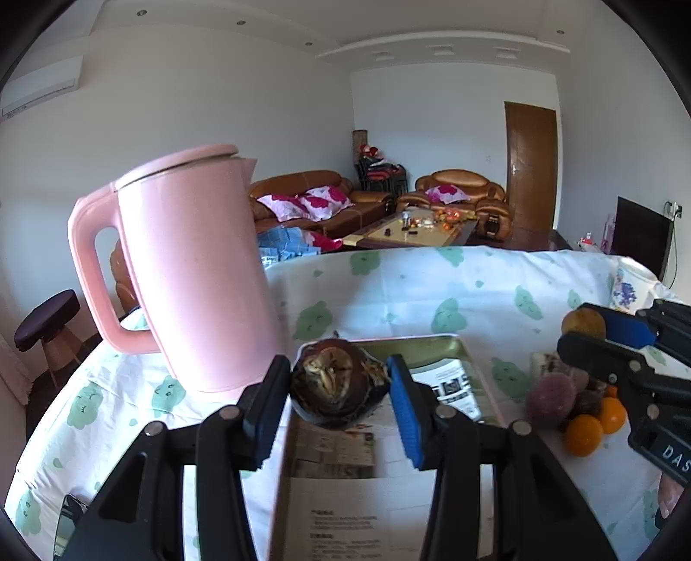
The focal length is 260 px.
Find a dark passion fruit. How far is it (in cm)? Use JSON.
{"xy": [337, 382], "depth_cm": 10.2}
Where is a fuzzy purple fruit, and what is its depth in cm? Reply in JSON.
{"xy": [550, 400], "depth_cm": 14.7}
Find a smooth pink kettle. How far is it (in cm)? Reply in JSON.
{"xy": [181, 215], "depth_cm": 16.4}
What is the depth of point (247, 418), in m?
0.073
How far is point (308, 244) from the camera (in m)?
1.485
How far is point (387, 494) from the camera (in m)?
0.144
